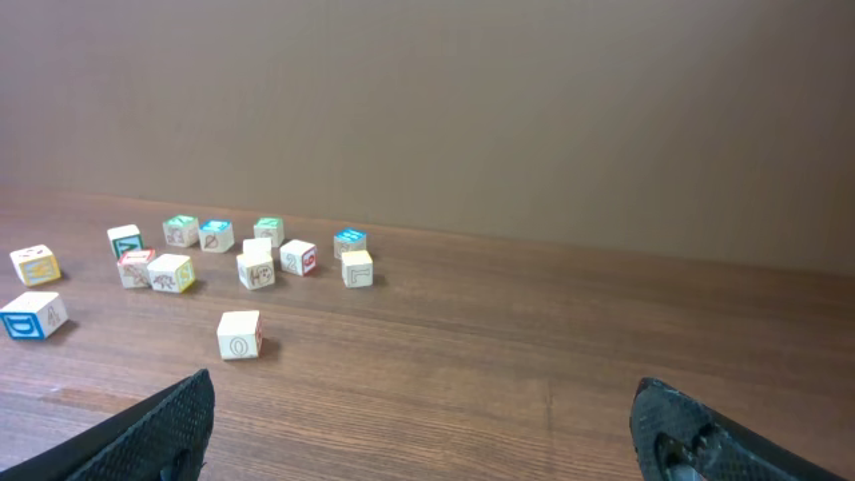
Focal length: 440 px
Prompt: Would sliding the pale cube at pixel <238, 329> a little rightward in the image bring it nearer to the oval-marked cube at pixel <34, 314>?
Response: no

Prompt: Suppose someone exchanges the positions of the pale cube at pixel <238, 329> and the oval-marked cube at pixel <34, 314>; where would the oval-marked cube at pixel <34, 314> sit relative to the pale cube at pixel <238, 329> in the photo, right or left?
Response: right

